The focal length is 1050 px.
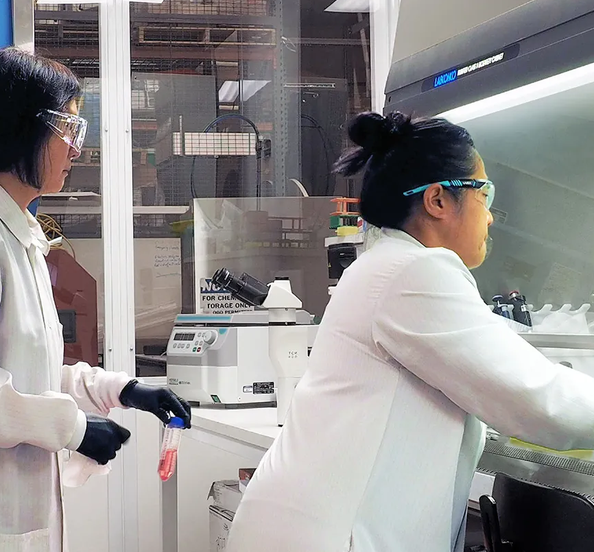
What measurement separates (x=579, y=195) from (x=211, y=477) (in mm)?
1918

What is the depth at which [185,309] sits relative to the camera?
3970 mm

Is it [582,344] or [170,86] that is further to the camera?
[170,86]

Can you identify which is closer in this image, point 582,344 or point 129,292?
point 582,344

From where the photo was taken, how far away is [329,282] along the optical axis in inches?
154

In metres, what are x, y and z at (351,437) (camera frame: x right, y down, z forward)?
(0.08, 0.24, 1.52)

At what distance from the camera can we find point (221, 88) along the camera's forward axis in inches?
160

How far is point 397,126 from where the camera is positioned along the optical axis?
1.69 m

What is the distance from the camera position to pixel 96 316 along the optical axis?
12.7 ft

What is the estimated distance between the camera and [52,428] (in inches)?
66.6

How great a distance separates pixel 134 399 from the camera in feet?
6.94

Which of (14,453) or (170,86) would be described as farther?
(170,86)

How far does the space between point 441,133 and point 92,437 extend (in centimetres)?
77

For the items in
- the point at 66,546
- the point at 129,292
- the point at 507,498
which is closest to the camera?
the point at 507,498

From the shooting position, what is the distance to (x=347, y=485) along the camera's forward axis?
150cm

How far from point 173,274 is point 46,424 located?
2.29 meters

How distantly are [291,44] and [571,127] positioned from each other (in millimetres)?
2035

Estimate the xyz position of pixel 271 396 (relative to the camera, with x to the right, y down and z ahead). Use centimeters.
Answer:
(-8, 38, 327)

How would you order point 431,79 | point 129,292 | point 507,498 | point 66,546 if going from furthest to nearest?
point 129,292 → point 431,79 → point 66,546 → point 507,498

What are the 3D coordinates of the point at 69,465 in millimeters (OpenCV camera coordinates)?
(-449, 375, 2037)

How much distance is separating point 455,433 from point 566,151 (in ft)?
3.40

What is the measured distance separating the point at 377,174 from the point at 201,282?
233 centimetres

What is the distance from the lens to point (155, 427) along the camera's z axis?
3.92 metres
